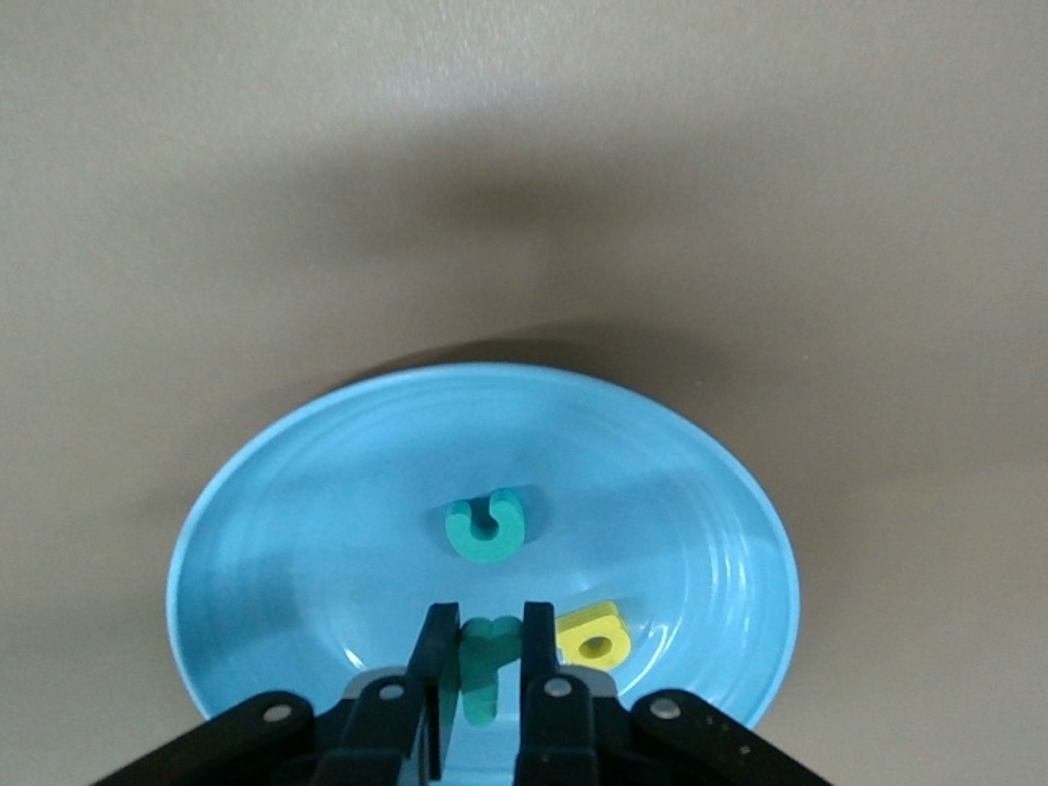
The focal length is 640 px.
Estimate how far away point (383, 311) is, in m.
0.180
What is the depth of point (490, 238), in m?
0.173
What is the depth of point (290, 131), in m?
0.160
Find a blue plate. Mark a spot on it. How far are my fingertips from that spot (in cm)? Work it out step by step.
Where the fingertips would meet: pixel (489, 640), depth ≈ 16.4 cm
Blue plate: pixel (315, 555), depth ≈ 20.7 cm
Forward = object depth − fingertip depth = 20.7 − 16.4 = 4.3 cm
Right of the fingertips ≈ -6.0 cm
Down from the fingertips ≈ -1.1 cm
Straight-line distance = √(forward² + right² + down²) = √(4.3² + (-6.0)² + (-1.1)²) = 7.5 cm
